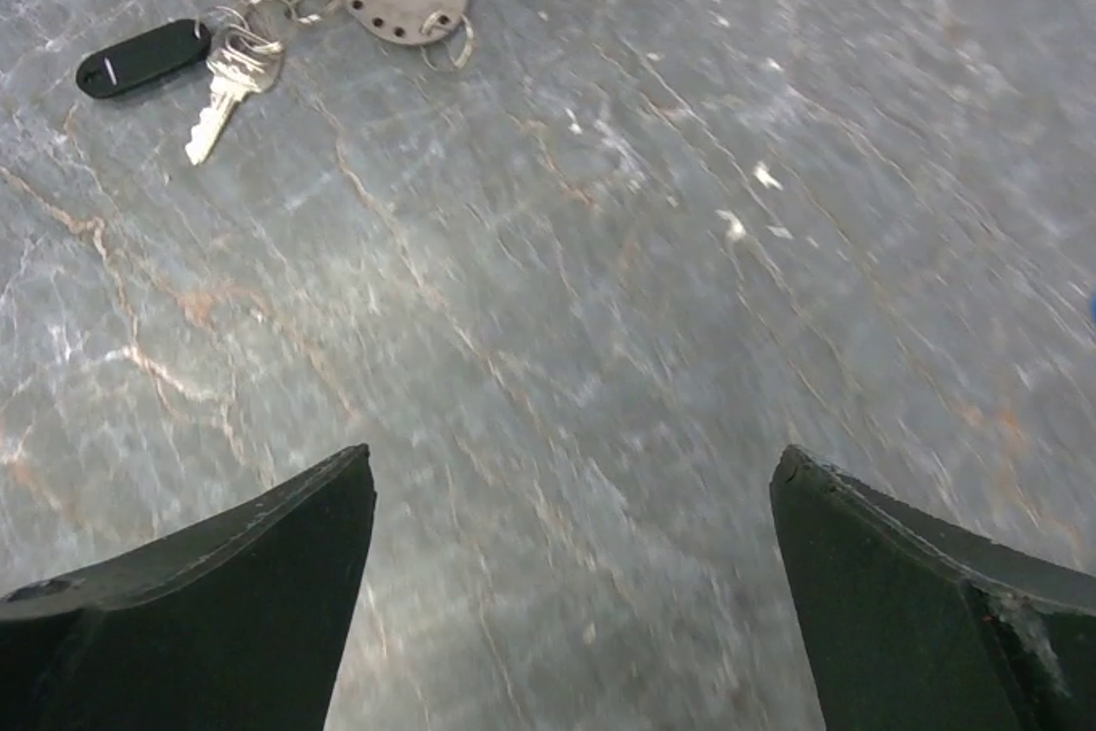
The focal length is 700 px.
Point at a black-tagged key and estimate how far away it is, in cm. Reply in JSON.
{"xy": [153, 55], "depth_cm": 24.8}
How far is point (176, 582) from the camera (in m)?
0.078
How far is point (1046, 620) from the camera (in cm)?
6.3
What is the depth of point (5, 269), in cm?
24.1
